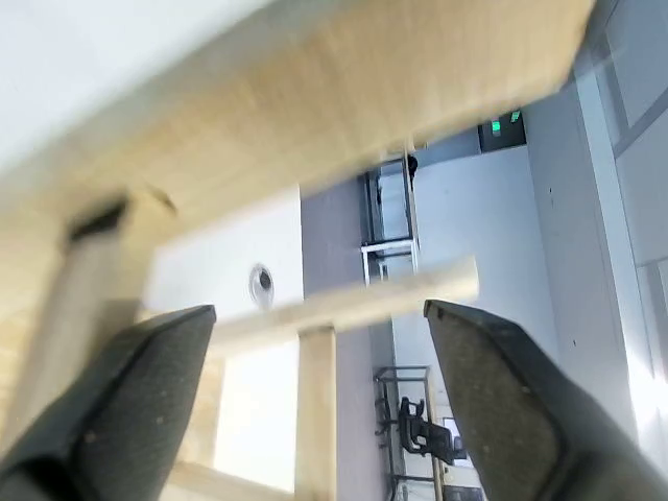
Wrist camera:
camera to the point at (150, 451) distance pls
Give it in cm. 6.6 cm.
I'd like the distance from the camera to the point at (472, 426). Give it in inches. 3.0 in.
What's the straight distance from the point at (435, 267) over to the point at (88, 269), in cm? 11.0 cm.
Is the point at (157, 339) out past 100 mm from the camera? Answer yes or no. No.
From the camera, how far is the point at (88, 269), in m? 0.086 m.
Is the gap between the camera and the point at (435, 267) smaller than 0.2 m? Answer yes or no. Yes.
